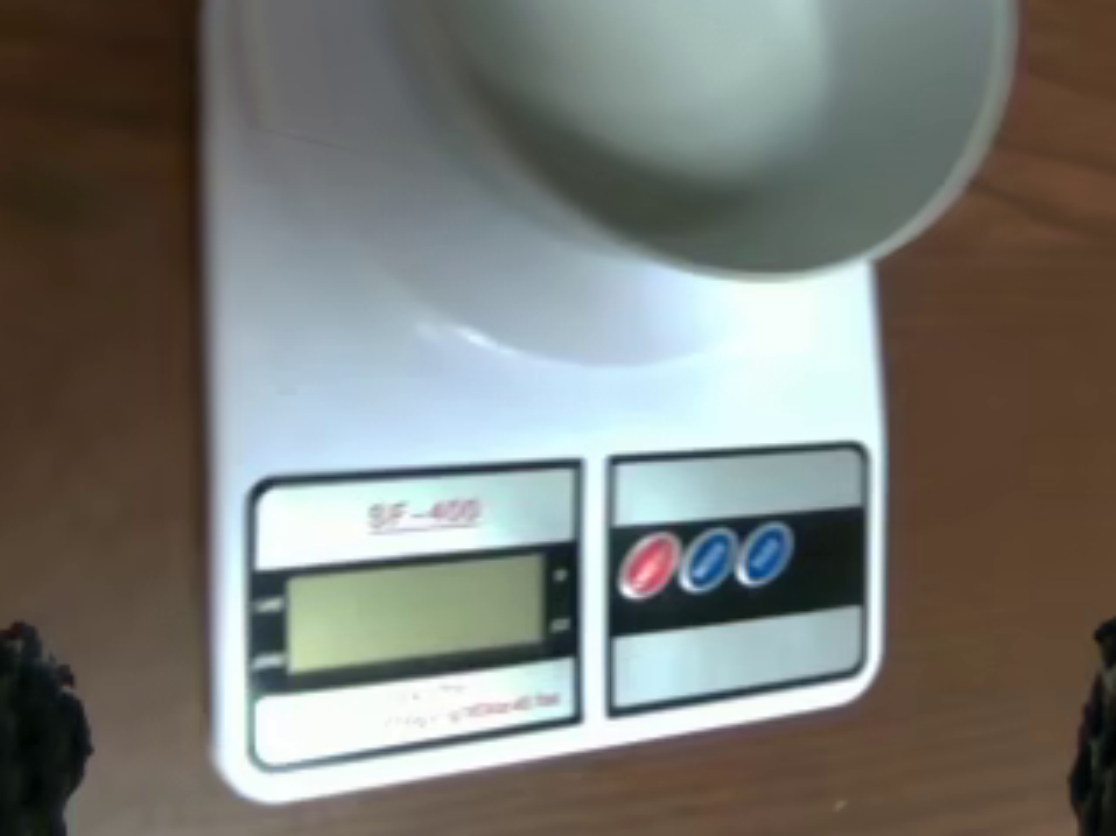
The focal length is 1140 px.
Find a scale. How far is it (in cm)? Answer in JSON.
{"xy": [547, 431], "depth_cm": 23.5}
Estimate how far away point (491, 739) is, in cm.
23.0
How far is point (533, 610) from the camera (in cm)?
23.3
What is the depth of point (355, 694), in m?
0.22
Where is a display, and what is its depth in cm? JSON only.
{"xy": [460, 606], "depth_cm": 22.7}
